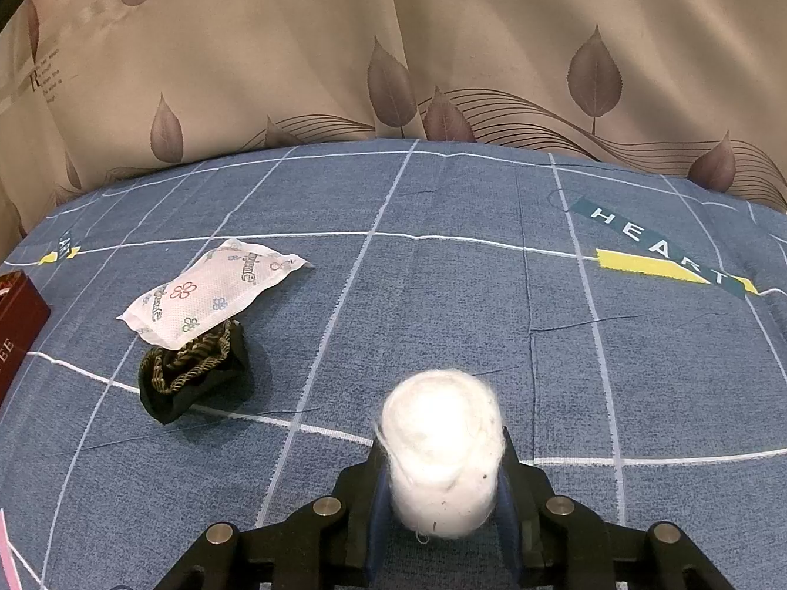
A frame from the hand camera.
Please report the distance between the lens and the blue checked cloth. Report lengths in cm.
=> 13.9 centimeters
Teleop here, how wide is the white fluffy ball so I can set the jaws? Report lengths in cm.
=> 3.3 centimeters
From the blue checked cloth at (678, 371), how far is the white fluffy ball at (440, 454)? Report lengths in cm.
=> 11.8 centimeters
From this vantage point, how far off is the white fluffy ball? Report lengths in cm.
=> 9.5 centimeters
